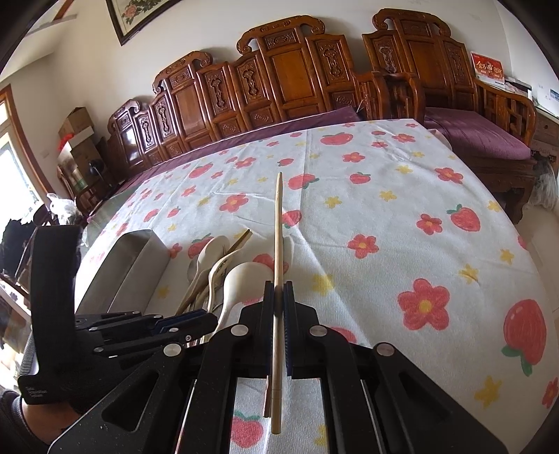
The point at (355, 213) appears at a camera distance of 10.7 in.
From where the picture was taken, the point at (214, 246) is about 10.6 in away.
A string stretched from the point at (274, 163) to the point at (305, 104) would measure 33.0 in.
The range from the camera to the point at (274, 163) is 17.7 in.
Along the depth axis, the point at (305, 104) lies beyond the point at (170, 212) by 23.1 in.
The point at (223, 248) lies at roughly 10.7 in from the camera.
